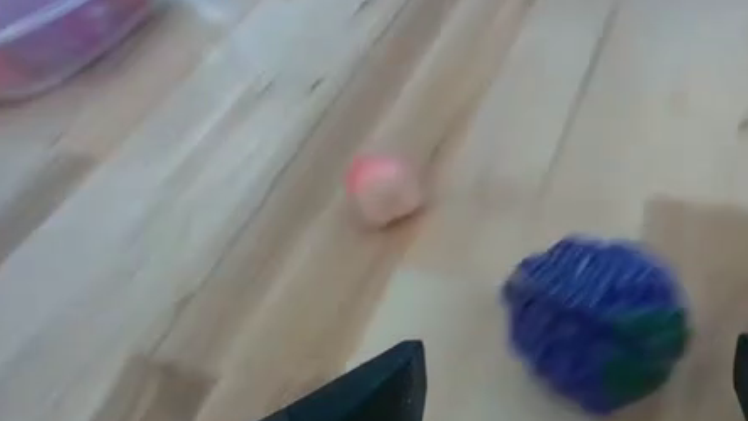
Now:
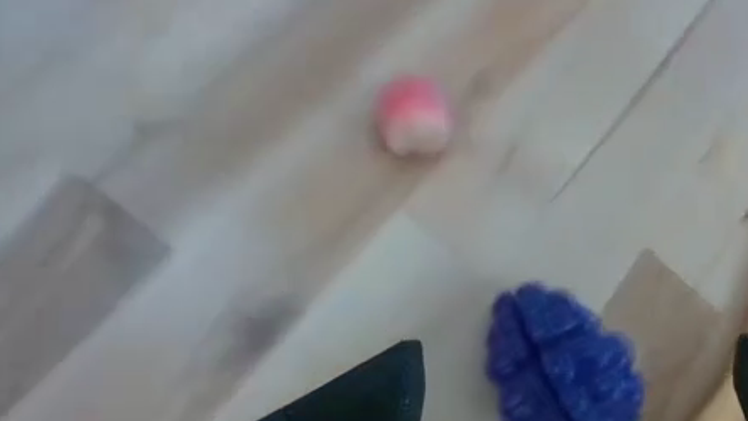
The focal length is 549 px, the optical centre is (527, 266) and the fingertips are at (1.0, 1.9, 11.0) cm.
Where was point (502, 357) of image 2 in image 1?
[531, 333]
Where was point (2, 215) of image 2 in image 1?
[87, 407]
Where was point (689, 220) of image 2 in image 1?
[683, 154]
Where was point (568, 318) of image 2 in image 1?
[579, 258]
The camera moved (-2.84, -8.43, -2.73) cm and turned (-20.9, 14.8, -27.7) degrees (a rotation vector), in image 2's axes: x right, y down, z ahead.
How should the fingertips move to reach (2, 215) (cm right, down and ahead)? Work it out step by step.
In image 1: (87, 407)
Lens distortion: small
Corrected for the turn = (87, 407) rotated by (20.9, -14.8, 27.7) degrees = (-216, -127)
Disparity in y = -127 - 215 = -342 px
Pixels from centre = -127 - 266 = -393 px
Depth = (focal length · move down - pixels from centre · move ahead) / disparity = (549 · (-8.43) - (-393) · (-2.73)) / (-342) = (-4628.07 - 1072.89) / (-342) = -5700.96 / (-342) = 16.7 cm
Right of the camera ≈ -16.2 cm
Down from the camera ≈ -1.6 cm
From the fingertips = (right, down, depth) - fingertips = (-16.2, -1.6, 16.7) - (1.0, 1.9, 11.0) = (-17.2, -3.5, 5.7) cm
If I closed now, would that point be between the fingertips? no
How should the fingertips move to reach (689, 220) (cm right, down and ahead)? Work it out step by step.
In image 1: (683, 154)
Lens distortion: small
Corrected for the turn = (683, 154) rotated by (20.9, -14.8, 27.7) degrees = (637, 2)
Disparity in y = 2 - 220 = -218 px
Pixels from centre = 2 - 266 = -264 px
Depth = (focal length · move down - pixels from centre · move ahead) / disparity = (549 · (-8.43) - (-264) · (-2.73)) / (-218) = (-4628.07 - 720.72) / (-218) = -5348.79 / (-218) = 24.5 cm
Right of the camera = (x - centre x) · depth / focal length = (689 - 527) · 24.5 / 549 = 7.2 cm
Down from the camera = (y - centre y) · depth / focal length = (220 - 266) · 24.5 / 549 = -2.1 cm
From the fingertips = (right, down, depth) - fingertips = (7.2, -2.1, 24.5) - (1.0, 1.9, 11.0) = (6.2, -4.0, 13.5) cm
If I closed now, would that point be between the fingertips? no
